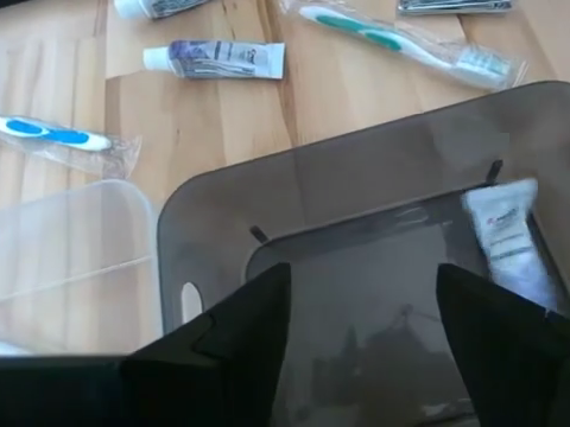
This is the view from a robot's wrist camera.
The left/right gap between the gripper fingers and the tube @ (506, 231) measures 8 centimeters to the right.
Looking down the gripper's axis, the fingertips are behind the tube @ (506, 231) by 9 centimeters.
